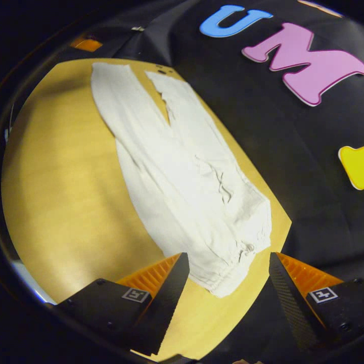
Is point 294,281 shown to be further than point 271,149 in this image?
No

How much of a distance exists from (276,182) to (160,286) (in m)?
0.591

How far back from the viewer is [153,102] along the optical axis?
0.455 meters

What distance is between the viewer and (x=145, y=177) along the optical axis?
306 mm

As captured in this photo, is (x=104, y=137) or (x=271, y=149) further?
(x=271, y=149)

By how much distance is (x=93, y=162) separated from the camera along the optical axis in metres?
0.268

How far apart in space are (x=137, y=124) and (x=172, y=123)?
0.125 m

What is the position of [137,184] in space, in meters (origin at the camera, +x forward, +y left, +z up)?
(0.293, 0.084, -0.004)

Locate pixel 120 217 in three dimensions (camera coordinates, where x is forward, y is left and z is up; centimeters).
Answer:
(24.6, 10.2, -6.3)

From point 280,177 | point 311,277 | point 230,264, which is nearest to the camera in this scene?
point 311,277

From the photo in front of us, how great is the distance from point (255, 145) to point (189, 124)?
0.866 ft

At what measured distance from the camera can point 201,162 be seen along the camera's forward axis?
0.427 m

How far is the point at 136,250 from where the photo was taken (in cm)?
22.6

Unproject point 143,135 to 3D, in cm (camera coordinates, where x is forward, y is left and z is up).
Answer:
(36.2, 9.5, 12.0)

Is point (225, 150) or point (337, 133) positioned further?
point (225, 150)

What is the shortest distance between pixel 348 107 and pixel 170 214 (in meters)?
0.567

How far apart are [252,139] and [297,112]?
21.0 cm

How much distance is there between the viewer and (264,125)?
18.88 inches

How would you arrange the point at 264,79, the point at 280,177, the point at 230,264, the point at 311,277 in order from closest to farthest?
the point at 311,277
the point at 230,264
the point at 264,79
the point at 280,177

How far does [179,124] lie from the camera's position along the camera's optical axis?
46.9 centimetres

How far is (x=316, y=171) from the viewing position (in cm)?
39.1

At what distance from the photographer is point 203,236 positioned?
0.918 feet

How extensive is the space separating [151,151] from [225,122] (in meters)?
0.405
